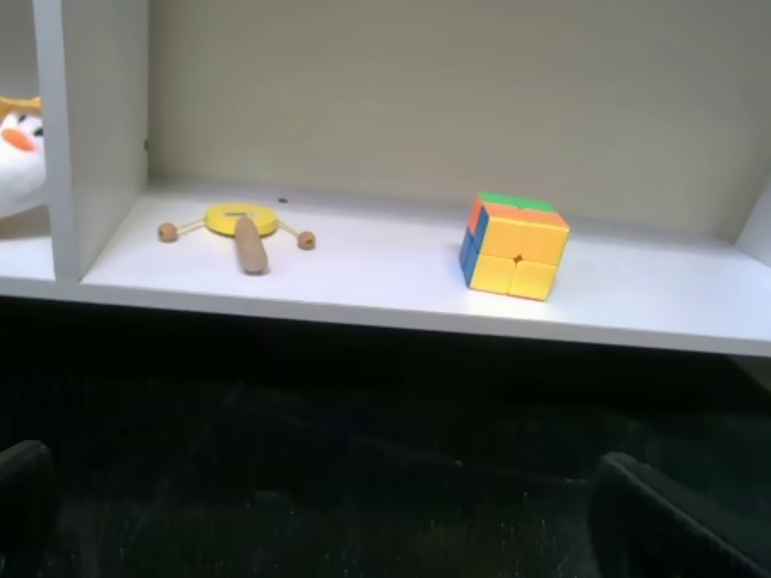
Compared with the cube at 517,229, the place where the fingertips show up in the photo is lower.
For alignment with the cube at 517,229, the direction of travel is right.
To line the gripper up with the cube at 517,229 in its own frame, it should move 10.7 cm to the right and 5.0 cm down.
